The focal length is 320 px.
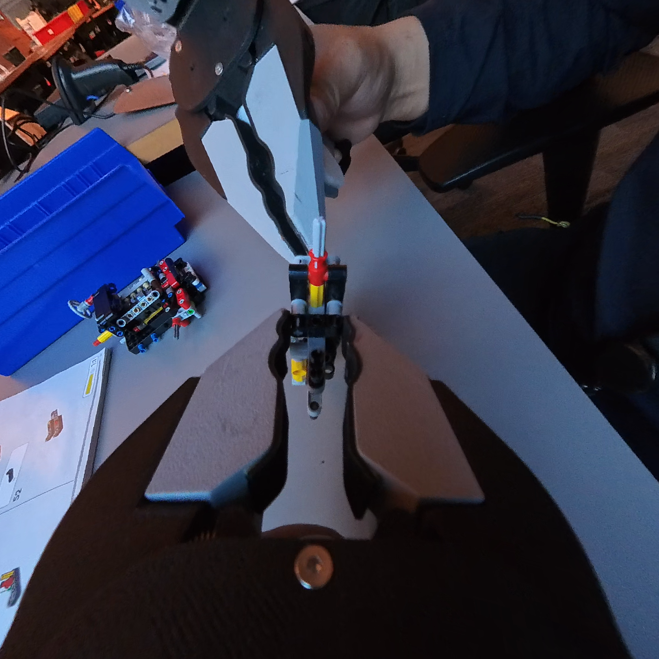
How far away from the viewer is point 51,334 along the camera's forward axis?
35.9 cm

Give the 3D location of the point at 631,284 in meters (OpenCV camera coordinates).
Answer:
(0.180, -0.025, 0.199)

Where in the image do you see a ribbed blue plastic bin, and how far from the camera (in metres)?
(50, 237), 0.305 metres

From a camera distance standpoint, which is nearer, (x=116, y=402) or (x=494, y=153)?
(x=116, y=402)

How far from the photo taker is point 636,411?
7.65 inches

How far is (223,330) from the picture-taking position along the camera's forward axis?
0.284 m

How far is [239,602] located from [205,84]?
224 mm

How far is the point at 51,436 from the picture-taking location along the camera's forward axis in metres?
0.271

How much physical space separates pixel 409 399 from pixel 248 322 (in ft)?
0.704

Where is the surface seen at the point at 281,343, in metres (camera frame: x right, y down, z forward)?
(-0.017, 0.006, 0.111)

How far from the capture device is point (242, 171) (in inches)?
6.74

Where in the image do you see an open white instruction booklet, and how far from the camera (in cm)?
(17, 458), 27.0 cm

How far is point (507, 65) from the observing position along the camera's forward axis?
0.268 m

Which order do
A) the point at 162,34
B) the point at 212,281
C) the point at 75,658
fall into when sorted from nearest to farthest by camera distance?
1. the point at 75,658
2. the point at 212,281
3. the point at 162,34

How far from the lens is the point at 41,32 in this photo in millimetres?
3535

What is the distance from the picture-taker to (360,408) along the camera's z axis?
83 millimetres

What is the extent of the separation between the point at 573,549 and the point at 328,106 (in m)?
0.222

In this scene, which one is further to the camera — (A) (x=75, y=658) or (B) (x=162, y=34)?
(B) (x=162, y=34)

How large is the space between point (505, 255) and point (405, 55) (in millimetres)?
209
